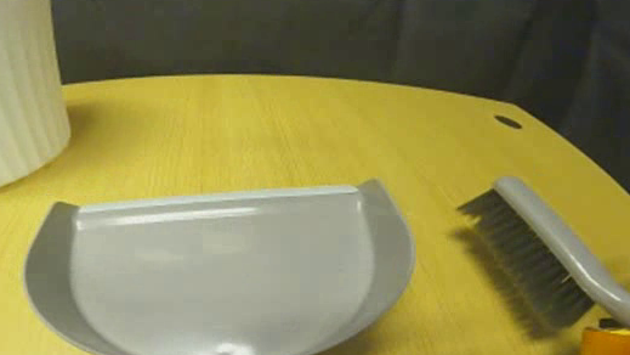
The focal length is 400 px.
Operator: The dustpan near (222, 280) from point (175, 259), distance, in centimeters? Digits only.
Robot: 2.7
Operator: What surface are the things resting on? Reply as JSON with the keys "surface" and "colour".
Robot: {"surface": "wooden table", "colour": "yellowish"}
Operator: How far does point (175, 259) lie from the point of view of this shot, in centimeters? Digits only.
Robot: 17.7
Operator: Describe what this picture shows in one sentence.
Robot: A grey dustpan and a grey brush with dark bristles are on a yellowish wooden table, with a white ribbed object at the left edge.
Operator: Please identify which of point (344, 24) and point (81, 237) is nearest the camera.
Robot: point (81, 237)
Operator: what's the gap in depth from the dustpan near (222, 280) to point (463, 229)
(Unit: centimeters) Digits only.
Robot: 13.0
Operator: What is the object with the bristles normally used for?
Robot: It is normally used for sweeping up dirt and crumbs.
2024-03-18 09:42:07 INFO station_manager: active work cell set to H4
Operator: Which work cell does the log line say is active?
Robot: Work cell H4
